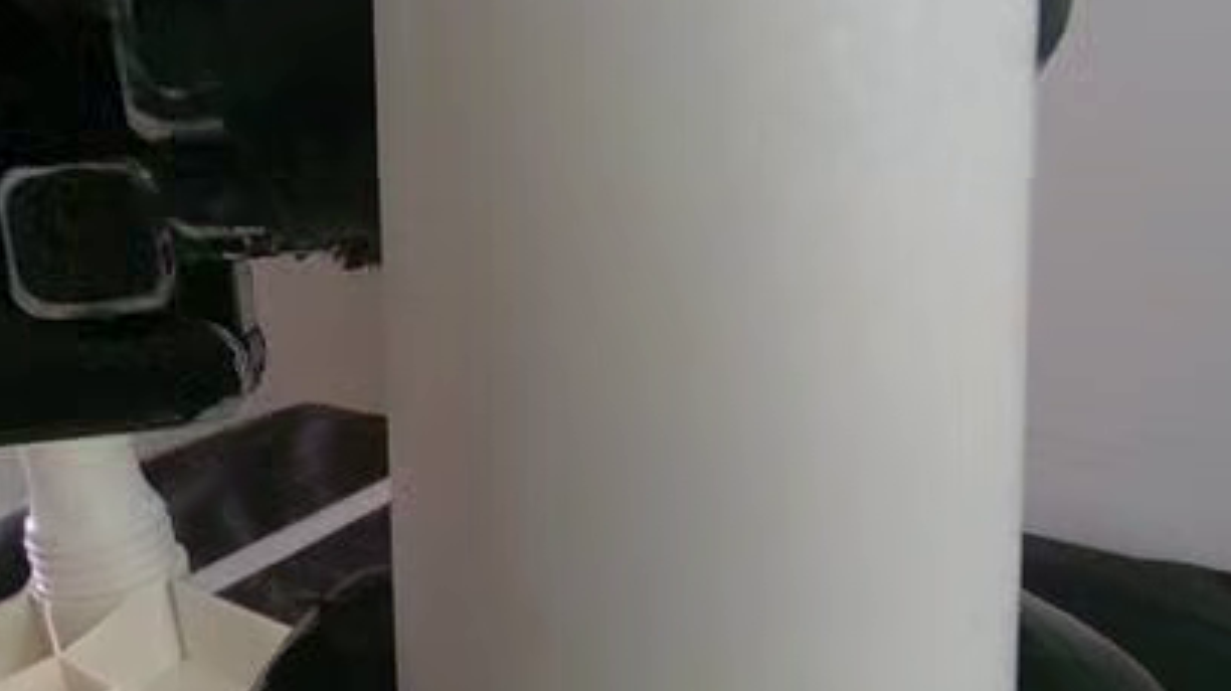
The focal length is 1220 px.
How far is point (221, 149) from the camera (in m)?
0.076
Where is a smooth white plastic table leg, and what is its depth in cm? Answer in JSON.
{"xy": [695, 520], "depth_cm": 5.7}
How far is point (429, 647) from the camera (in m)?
0.065
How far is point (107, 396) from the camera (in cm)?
9.4
